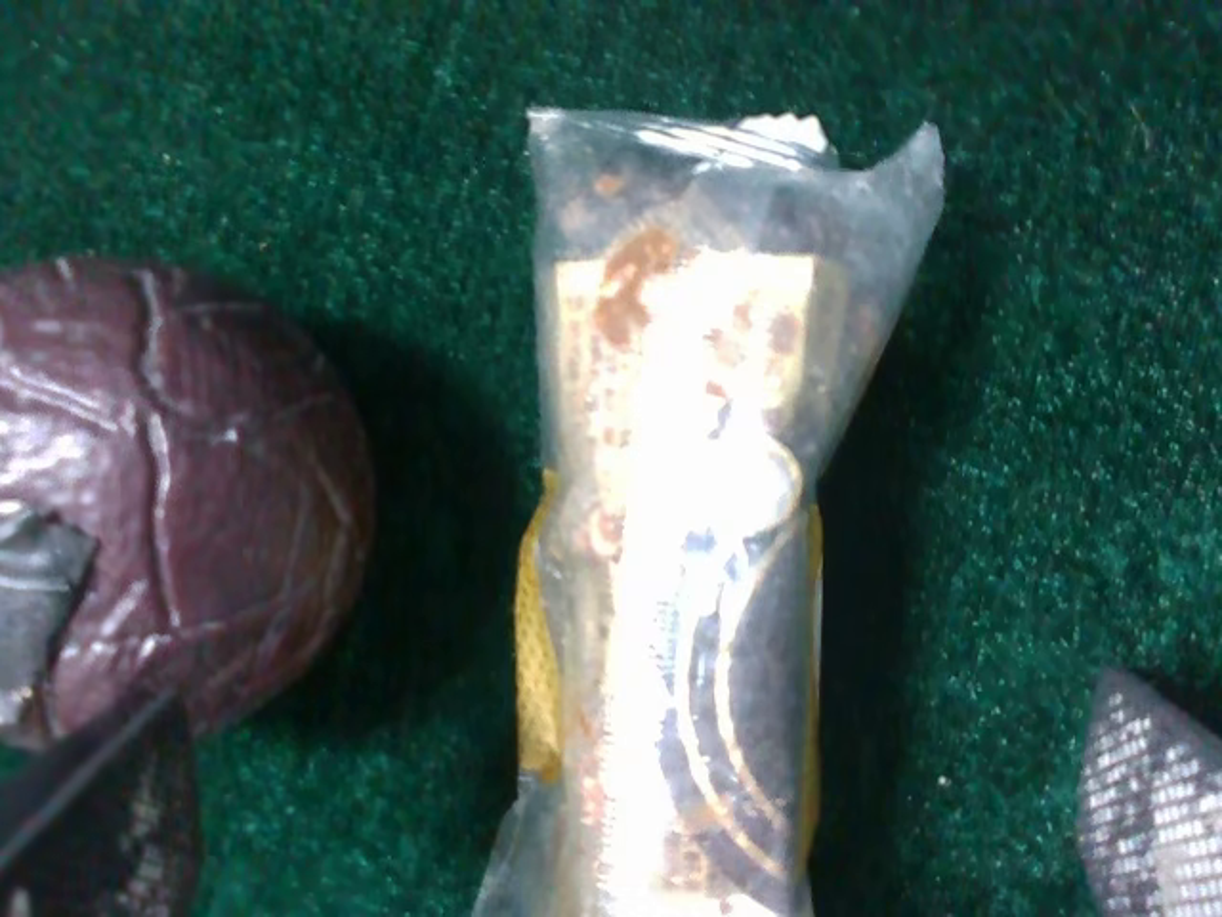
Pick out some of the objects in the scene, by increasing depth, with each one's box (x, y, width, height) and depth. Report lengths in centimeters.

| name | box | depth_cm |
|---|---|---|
| dark maroon ball | [0, 258, 374, 478] | 11.6 |
| clear plastic snack package | [475, 109, 468, 808] | 11.8 |

